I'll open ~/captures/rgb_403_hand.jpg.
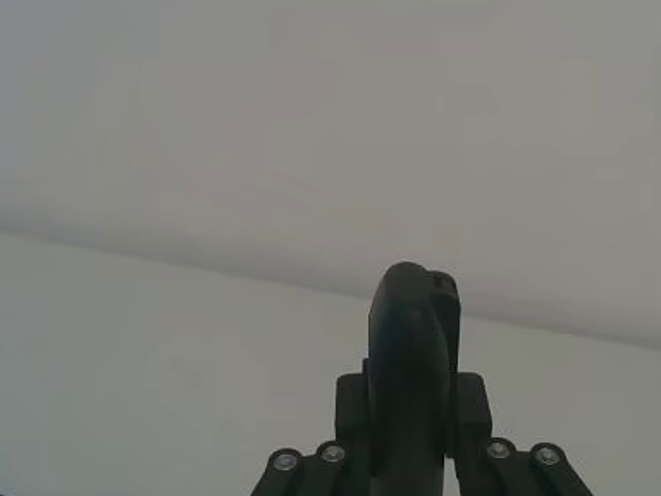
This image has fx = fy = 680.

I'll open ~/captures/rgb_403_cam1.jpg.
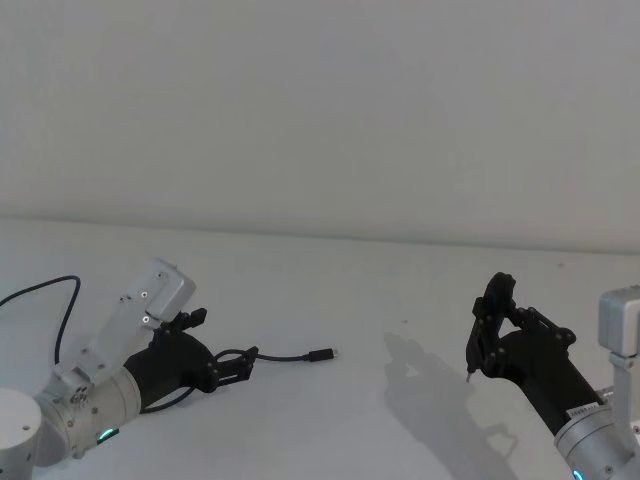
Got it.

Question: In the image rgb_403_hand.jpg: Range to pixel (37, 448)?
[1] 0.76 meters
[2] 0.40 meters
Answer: [2]

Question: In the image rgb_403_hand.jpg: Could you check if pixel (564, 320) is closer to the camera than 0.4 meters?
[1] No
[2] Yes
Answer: [1]

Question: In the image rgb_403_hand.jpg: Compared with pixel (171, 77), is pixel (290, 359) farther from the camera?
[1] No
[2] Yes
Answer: [1]

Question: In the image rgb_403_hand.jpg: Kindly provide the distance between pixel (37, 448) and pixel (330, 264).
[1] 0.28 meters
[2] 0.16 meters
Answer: [1]

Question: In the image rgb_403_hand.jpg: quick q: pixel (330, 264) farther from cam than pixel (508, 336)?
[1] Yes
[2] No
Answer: [1]

